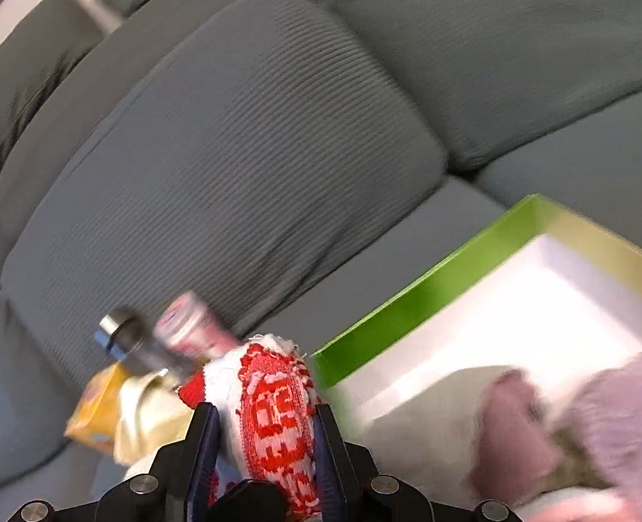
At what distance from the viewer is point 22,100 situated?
0.503 m

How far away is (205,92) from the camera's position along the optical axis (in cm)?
38.7

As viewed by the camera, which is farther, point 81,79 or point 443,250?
point 81,79

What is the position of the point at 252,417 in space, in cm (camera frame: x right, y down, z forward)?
(-2.0, 4.7, 10.5)

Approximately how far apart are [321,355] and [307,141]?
25.4cm

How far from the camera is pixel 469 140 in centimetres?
43.5

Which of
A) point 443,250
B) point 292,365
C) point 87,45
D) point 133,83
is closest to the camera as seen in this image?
point 292,365

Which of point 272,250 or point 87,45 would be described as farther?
point 87,45

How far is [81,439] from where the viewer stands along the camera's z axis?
1.129 ft

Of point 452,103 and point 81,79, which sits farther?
point 81,79

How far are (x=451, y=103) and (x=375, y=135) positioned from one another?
0.113 m

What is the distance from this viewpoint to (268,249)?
0.426 m

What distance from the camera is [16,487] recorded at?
20.34 inches

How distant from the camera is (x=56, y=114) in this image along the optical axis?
1.629 ft

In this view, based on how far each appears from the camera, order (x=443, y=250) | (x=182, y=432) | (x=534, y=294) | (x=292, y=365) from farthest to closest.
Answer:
(x=443, y=250), (x=182, y=432), (x=534, y=294), (x=292, y=365)

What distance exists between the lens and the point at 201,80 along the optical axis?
38.6cm

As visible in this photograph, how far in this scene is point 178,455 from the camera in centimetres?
8.1

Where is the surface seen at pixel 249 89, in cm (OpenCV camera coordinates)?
(-7.2, -19.5, 38.4)

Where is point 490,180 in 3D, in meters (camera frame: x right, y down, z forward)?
(0.216, -0.107, 0.435)

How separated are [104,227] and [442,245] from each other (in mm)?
407

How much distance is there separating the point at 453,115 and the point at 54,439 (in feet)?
2.754

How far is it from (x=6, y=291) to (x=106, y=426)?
14.77 inches

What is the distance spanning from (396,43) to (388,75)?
4.6 centimetres
